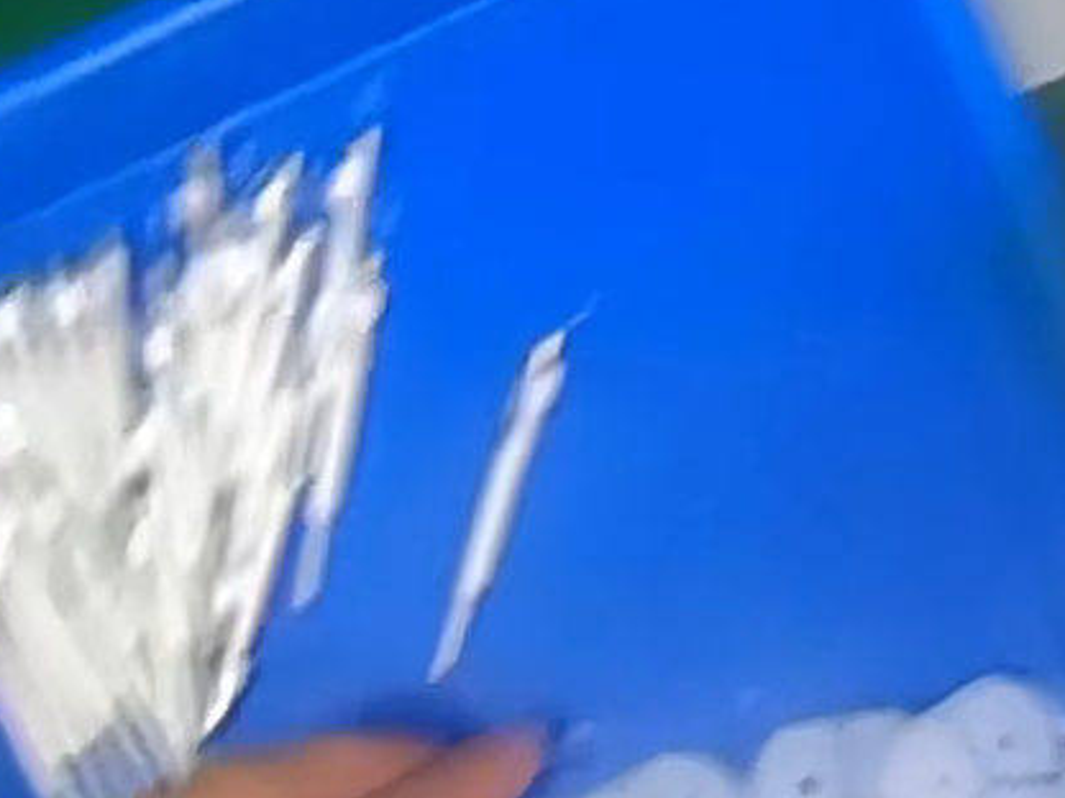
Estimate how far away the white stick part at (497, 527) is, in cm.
36.2
